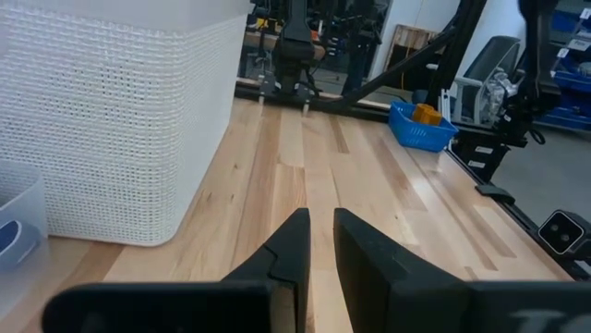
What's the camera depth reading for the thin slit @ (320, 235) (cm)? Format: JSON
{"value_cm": 34.4}

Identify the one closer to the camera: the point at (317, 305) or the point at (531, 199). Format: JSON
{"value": "point at (317, 305)"}

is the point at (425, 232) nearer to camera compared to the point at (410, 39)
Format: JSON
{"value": true}

